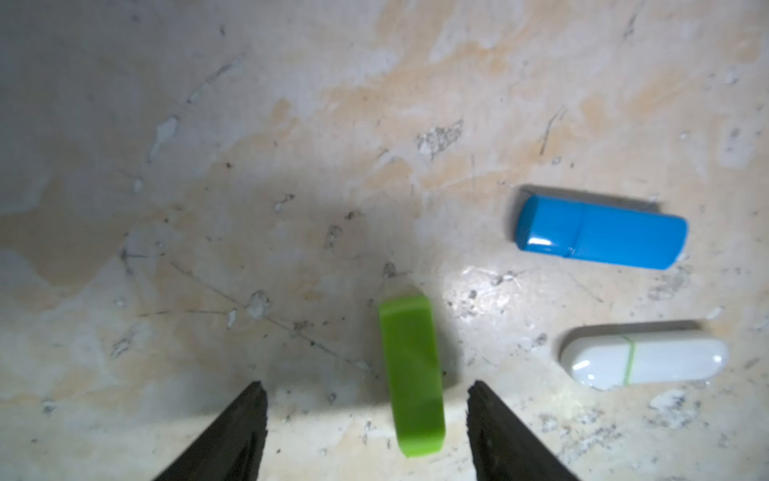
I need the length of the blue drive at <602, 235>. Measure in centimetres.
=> 5.2 cm
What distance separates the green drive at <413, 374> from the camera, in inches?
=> 3.4 in
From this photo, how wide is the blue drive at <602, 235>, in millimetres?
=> 16 mm
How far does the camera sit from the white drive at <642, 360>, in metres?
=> 0.095 m
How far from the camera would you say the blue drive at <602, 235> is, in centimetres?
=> 8.3 cm
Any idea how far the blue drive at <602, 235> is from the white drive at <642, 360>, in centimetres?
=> 5.0 cm
